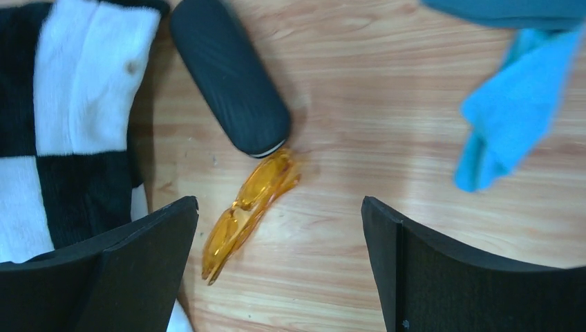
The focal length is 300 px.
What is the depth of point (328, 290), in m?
0.280
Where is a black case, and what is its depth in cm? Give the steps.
Location: (235, 84)
Edges: (200, 91), (259, 59)
Size in pixels = sqrt((259 - 200)^2 + (91 - 59)^2) = 67 px
Real size ≈ 6.0 cm
Distance = focal length * real size / size in pixels = 300 * 6.0 / 67 = 26.9 cm
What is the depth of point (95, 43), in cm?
24.5
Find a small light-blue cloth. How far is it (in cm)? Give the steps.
Location: (509, 108)
Edges: (487, 81), (549, 128)
Size in pixels = sqrt((549 - 487)^2 + (128 - 81)^2) = 78 px
Real size ≈ 5.2 cm
Distance = focal length * real size / size in pixels = 300 * 5.2 / 78 = 20.0 cm
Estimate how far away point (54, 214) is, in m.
0.236
